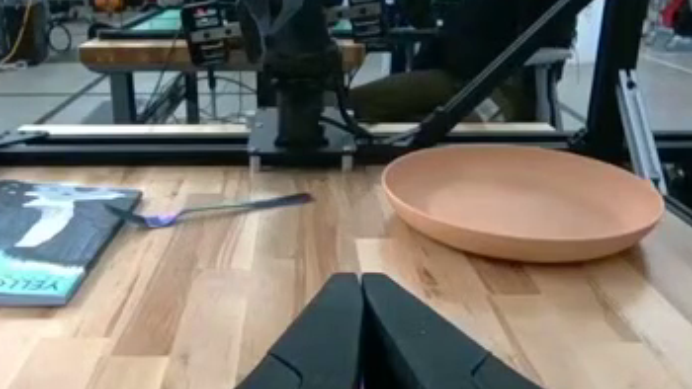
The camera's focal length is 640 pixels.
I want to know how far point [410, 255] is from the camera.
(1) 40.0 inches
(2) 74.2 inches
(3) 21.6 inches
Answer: 3
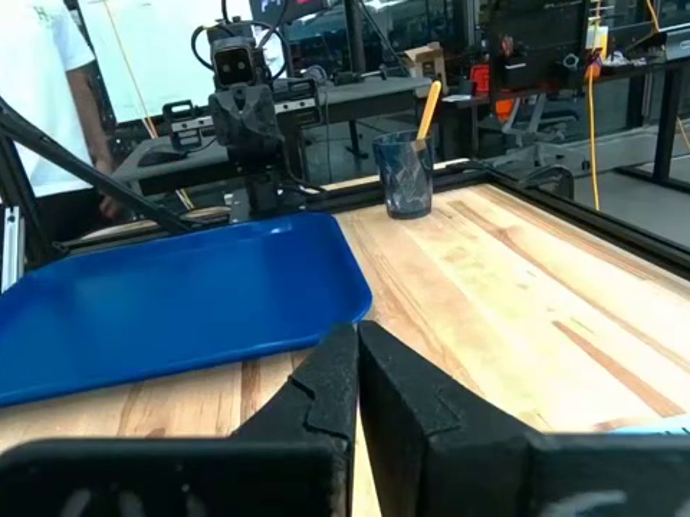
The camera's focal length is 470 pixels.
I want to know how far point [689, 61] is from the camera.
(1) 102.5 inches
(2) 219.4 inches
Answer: 1
